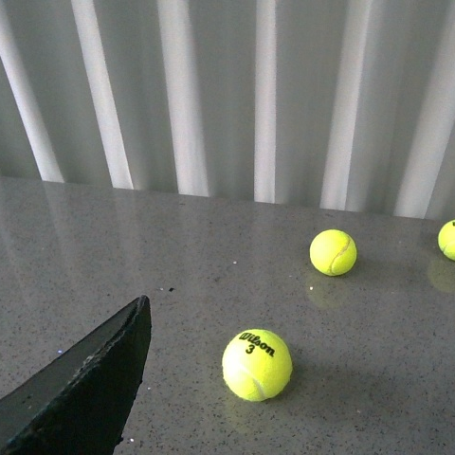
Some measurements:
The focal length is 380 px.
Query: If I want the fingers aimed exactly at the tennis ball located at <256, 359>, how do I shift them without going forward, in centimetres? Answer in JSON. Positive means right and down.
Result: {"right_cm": -1.9, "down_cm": 20.3}
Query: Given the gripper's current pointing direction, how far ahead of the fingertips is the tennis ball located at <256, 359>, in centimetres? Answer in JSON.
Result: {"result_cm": 16.4}
